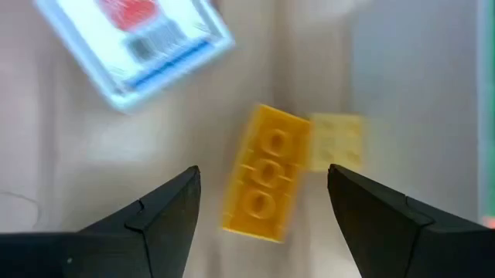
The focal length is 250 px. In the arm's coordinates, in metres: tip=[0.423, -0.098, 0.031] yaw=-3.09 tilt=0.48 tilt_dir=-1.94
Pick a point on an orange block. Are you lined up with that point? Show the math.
Orange block: at (264, 173)
Spot straight below the gripper: (261, 178)
Gap right in the picture: about 0.001 m
Gap up in the picture: about 0.003 m
Picture right, in the arm's axes = (cos(yaw), sin(yaw)) = (cos(-3.09), sin(-3.09)) = (-0.999, -0.052)
Picture up, in the arm's axes = (-sin(yaw), cos(yaw)) = (0.052, -0.999)
Move = gap right * picture right + gap up * picture up = 0.001 * (-0.999, -0.052) + 0.003 * (0.052, -0.999) = (-0.001, -0.003) m
Goal = tip + move = (0.423, -0.098) + (-0.001, -0.003) = (0.422, -0.101) m
Length of the move = sqrt((-0.001)^2 + (-0.003)^2) = 0.003 m
Lined up (within 0.02 m)? 0.003 < 0.02, so yes
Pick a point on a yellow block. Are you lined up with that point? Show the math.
Yellow block: at (337, 140)
Spot straight below the gripper: (261, 178)
Gap right in the picture: about 0.043 m
Gap up in the picture: about 0.020 m
Picture right, in the arm's axes = (cos(yaw), sin(yaw)) = (cos(-3.09), sin(-3.09)) = (-0.999, -0.052)
Picture up, in the arm's axes = (-sin(yaw), cos(yaw)) = (0.052, -0.999)
Move = gap right * picture right + gap up * picture up = 0.043 * (-0.999, -0.052) + 0.020 * (0.052, -0.999) = (-0.042, -0.022) m
Goal = tip + move = (0.423, -0.098) + (-0.042, -0.022) = (0.381, -0.120) m
Length of the move = sqrt((-0.042)^2 + (-0.022)^2) = 0.047 m
Lined up (within 0.02 m)? 0.047 >= 0.02, so no
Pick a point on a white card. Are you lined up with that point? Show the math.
White card: at (133, 47)
Spot straight below the gripper: (261, 178)
Gap right in the picture: about -0.061 m
Gap up in the picture: about 0.059 m
Picture right, in the arm's axes = (cos(yaw), sin(yaw)) = (cos(-3.09), sin(-3.09)) = (-0.999, -0.052)
Picture up, in the arm's axes = (-sin(yaw), cos(yaw)) = (0.052, -0.999)
Move = gap right * picture right + gap up * picture up = -0.061 * (-0.999, -0.052) + 0.059 * (0.052, -0.999) = (0.064, -0.056) m
Goal = tip + move = (0.423, -0.098) + (0.064, -0.056) = (0.487, -0.154) m
Length of the move = sqrt(0.064^2 + (-0.056)^2) = 0.085 m
Lined up (within 0.02 m)? 0.085 >= 0.02, so no
